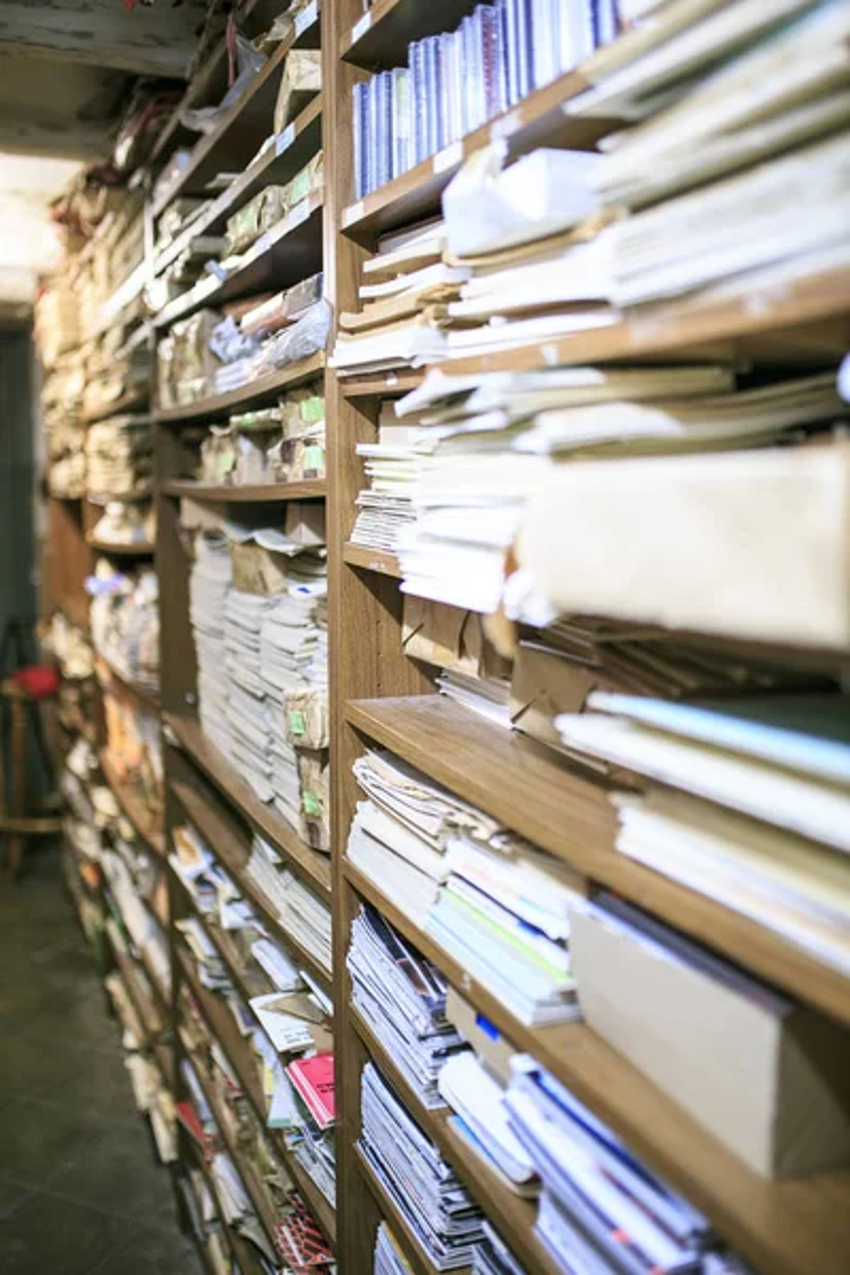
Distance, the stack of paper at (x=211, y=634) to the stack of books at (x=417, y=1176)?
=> Around 148cm
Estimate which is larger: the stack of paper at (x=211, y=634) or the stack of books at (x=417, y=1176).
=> The stack of paper
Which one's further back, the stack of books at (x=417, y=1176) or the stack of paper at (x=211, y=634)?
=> The stack of paper
